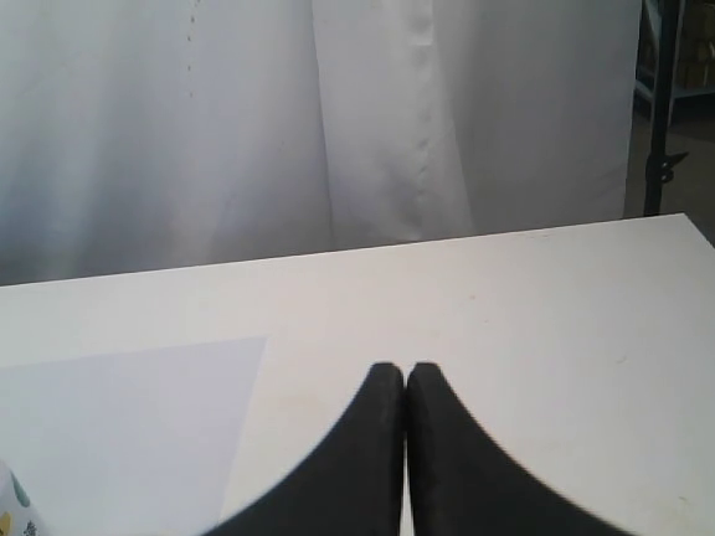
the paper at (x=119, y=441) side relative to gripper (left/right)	left
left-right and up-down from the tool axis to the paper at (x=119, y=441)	left 8 in, down 8 in
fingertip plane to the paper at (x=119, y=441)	11 in
